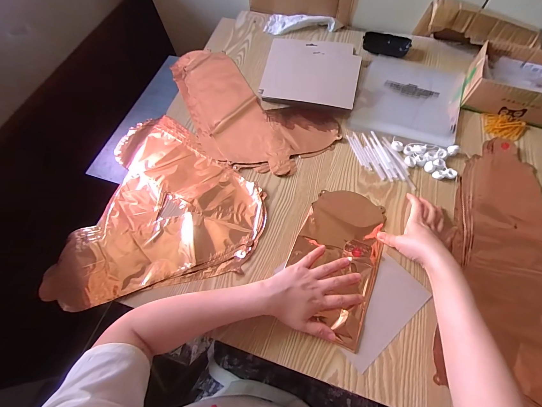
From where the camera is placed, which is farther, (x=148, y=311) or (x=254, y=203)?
(x=254, y=203)

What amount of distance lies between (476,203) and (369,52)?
0.433 metres

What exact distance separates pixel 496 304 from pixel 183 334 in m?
0.475

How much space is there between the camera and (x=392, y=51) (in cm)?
62.9

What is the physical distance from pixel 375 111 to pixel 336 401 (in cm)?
58.0

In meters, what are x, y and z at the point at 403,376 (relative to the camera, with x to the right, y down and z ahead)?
(0.191, 0.248, 0.366)

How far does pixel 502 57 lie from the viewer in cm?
53.2

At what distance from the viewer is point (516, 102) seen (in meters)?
0.497

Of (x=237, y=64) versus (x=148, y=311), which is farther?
(x=237, y=64)

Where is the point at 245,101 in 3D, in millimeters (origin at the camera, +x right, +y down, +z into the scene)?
(-61, -244, 610)

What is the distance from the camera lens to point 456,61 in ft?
2.031

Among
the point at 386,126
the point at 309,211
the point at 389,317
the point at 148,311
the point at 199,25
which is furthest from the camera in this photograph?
the point at 199,25

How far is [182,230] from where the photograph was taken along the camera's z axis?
46.6 cm

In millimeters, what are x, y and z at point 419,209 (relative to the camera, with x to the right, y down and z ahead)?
(246, 9, 422)

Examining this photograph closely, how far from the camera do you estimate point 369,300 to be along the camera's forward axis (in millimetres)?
408

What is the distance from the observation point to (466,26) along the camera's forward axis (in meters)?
0.581

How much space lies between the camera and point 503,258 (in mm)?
415

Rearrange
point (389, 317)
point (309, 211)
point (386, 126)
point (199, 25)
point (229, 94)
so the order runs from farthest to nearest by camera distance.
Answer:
1. point (199, 25)
2. point (229, 94)
3. point (386, 126)
4. point (309, 211)
5. point (389, 317)

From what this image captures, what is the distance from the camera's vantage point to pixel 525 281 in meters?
0.399

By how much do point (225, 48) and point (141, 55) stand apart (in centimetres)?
40.4

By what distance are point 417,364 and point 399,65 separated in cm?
63.3

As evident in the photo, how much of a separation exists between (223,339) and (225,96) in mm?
519

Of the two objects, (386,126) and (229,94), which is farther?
(229,94)
